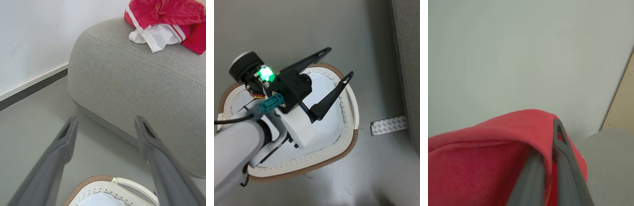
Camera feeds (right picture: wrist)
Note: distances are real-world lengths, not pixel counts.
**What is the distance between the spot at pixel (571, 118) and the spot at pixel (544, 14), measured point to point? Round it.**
About 19 inches.

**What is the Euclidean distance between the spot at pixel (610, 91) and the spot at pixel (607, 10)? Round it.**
About 18 inches.

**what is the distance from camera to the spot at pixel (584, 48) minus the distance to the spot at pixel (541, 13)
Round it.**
About 6 inches.

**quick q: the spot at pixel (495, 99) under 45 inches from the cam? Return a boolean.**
True

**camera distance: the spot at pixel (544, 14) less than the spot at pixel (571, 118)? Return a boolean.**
True

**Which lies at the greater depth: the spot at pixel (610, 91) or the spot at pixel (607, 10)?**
The spot at pixel (610, 91).

